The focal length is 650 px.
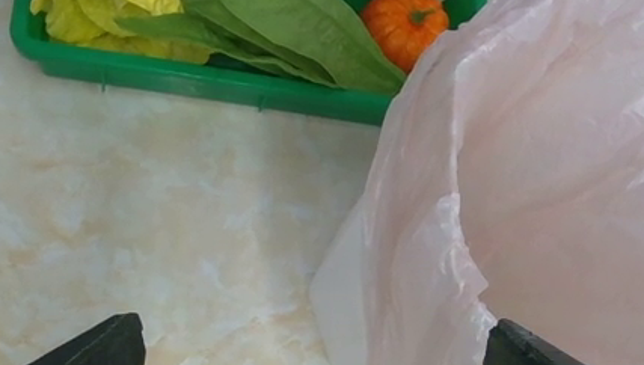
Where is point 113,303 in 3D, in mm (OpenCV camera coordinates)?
(-153, 89, 468)

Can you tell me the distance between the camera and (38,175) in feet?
1.578

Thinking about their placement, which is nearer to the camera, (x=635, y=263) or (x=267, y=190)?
(x=635, y=263)

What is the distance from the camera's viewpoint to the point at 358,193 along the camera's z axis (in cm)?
55.4

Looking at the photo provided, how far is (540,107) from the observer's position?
0.359m

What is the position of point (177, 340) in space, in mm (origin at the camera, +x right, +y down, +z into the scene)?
(-108, 117, 473)

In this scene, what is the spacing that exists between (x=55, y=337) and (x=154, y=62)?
0.682 feet

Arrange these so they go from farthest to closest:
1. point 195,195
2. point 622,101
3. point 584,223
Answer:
point 195,195 → point 584,223 → point 622,101

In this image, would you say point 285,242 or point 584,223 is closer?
point 584,223

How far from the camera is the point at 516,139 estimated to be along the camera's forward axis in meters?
0.376

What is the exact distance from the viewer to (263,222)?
0.522m

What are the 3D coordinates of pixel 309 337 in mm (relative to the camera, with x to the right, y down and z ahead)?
(-10, 122, 503)

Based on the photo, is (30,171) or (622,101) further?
(30,171)

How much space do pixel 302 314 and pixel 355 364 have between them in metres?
0.057

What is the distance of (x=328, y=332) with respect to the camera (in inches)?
19.42

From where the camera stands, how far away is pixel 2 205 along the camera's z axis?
1.531 ft

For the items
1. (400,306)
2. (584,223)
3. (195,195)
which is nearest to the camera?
(400,306)

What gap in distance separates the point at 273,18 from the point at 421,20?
0.166m

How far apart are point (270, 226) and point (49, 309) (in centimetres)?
17.7

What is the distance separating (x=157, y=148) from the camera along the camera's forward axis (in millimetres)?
515

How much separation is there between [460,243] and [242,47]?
0.281 m

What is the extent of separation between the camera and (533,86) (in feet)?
1.146

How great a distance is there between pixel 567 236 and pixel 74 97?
37.1 centimetres
